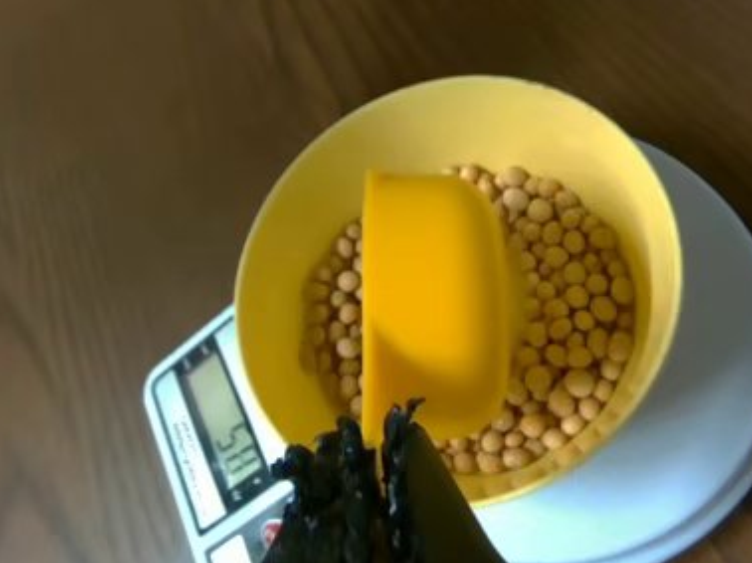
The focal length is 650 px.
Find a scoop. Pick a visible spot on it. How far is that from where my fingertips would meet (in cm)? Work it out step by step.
Where the fingertips would meet: pixel (354, 490), depth ≈ 9.5 cm
Scoop: pixel (438, 309), depth ≈ 12.8 cm
Forward = object depth - fingertip depth = 12.8 - 9.5 = 3.3 cm
Right of the fingertips ≈ 1.7 cm
Down from the fingertips ≈ -2.4 cm
Distance = √(forward² + right² + down²) = √(3.3² + 1.7² + (-2.4)²) = 4.4 cm
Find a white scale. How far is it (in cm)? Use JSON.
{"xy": [585, 534], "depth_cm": 17.4}
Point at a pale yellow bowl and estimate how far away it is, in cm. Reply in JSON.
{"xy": [496, 124], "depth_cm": 19.4}
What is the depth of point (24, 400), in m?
0.32
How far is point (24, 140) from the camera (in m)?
0.40
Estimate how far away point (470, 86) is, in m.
0.18
